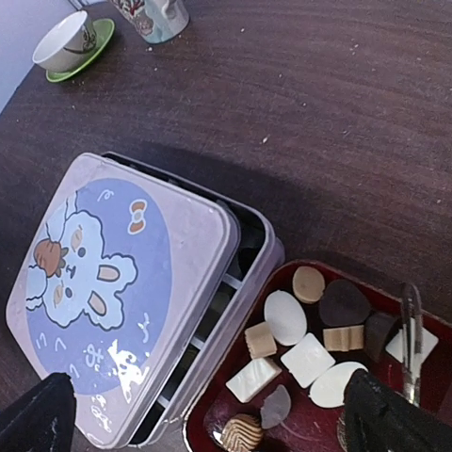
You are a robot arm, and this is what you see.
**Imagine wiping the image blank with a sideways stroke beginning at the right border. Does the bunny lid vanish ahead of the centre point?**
no

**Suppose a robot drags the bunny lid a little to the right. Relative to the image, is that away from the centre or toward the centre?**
toward the centre

